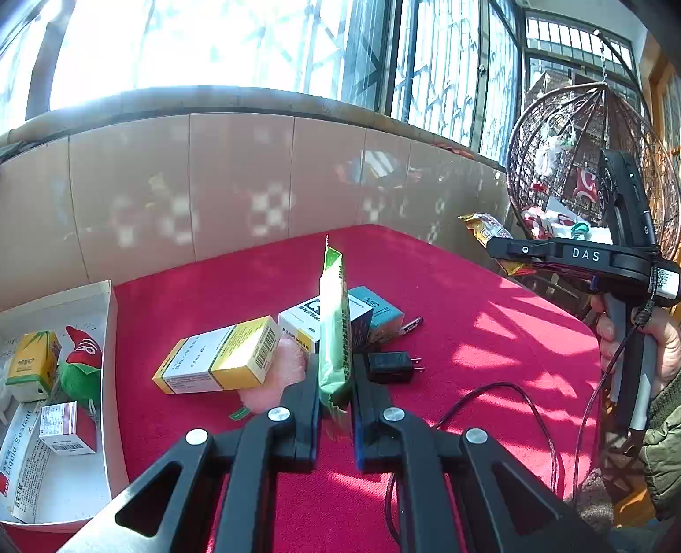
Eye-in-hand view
Q1. In this picture, how far from the camera is the pen at (x=410, y=325)? Answer in centimeters. Round it. Tell me briefly.
A1. Looks like 31 cm.

Q2. distance camera the green packet at (x=334, y=327)
Answer in centimeters. Round it. Tell me briefly.
A2. The camera is 10 cm from the green packet at (x=334, y=327).

Q3. What depth does the camera see the red table at (x=471, y=327) at? Answer in centimeters. Round it. Tell me briefly.
A3. That's 33 cm.

Q4. Is point (x=324, y=348) farther from the camera than the black charger at (x=390, y=366), or is it the other way around? Tell me briefly.
A4. The black charger at (x=390, y=366) is deeper.

